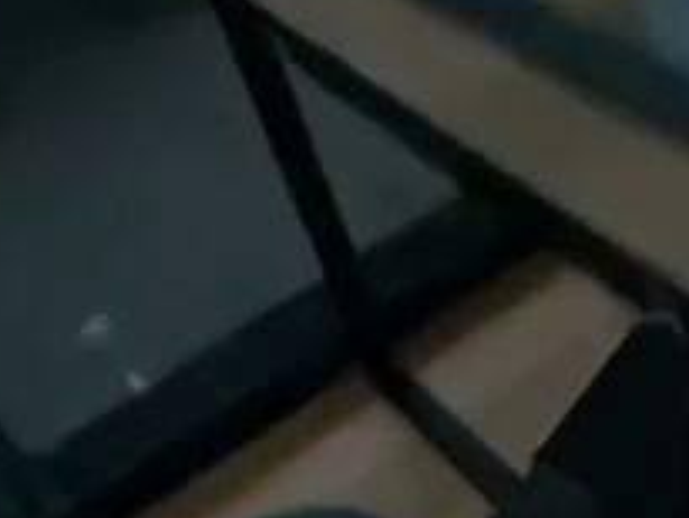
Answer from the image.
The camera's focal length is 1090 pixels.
What's the distance from my viewpoint to the spot at pixel x=522, y=112 (cm)? -> 19.8
depth of the spot at pixel x=82, y=42
(in cm) -> 248.1
Give the 3D distance separating the spot at pixel x=452, y=348 and the spot at pixel x=82, y=42. (in cm) -> 224.8
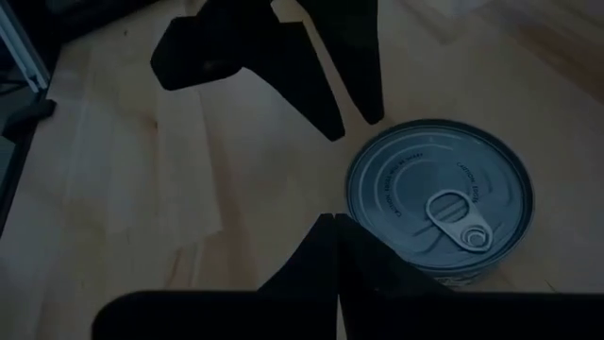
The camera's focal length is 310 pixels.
What's the distance from my viewpoint to the spot at pixel x=79, y=89 (cm)? -> 36.3
depth of the spot at pixel x=533, y=122
(in cm) -> 18.9
Give the 3D distance separating the spot at pixel x=79, y=89 and the spot at pixel x=533, y=122. (in cm) -> 45.3
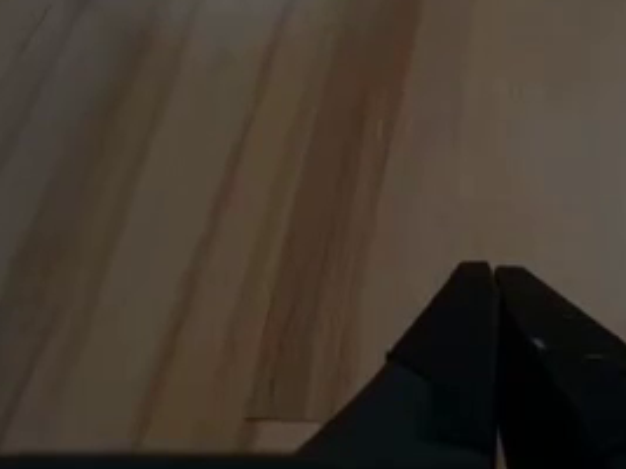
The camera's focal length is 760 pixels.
What's the distance from my viewpoint to the spot at pixel x=247, y=423 (cm)? -> 18.7
depth of the spot at pixel x=603, y=395
(in cm) -> 6.6
Give the 3D distance separating the spot at pixel x=608, y=132 and the spot at pixel x=148, y=151. (in cm) -> 14.3
